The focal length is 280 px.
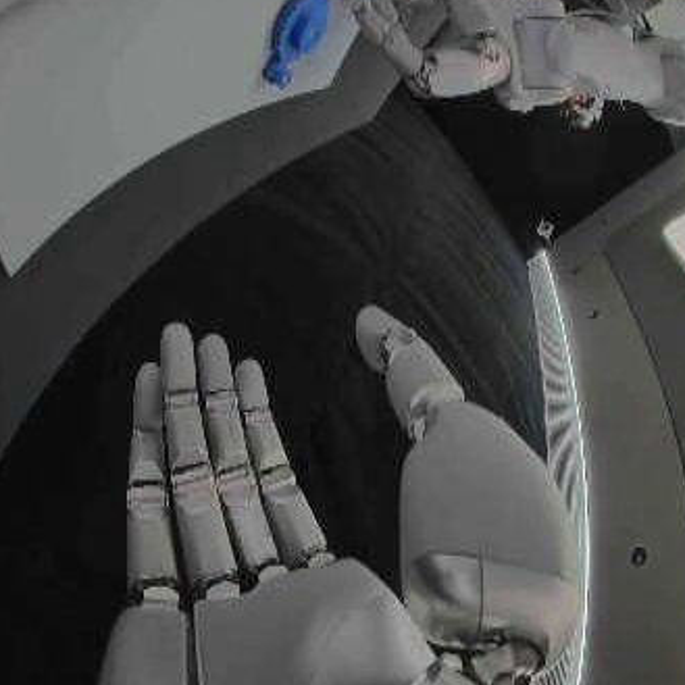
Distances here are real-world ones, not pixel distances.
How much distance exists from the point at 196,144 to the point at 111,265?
107 millimetres

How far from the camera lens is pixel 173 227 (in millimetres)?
253

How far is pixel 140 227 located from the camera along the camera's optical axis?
200 mm

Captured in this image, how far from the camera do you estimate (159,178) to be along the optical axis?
0.604ft

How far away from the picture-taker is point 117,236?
175 millimetres

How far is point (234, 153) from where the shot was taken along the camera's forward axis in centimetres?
27.1

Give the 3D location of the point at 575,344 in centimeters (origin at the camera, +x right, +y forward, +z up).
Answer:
(167.2, 161.8, 5.5)

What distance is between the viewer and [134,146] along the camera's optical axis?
0.451ft

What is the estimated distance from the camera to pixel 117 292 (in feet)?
0.714

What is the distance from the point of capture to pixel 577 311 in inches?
67.32

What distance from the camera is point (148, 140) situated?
0.146m

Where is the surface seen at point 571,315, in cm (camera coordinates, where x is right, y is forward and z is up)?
(176.3, 176.0, 23.8)

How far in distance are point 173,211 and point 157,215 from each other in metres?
0.023

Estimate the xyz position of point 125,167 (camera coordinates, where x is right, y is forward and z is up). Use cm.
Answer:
(-14.0, 14.2, 9.9)
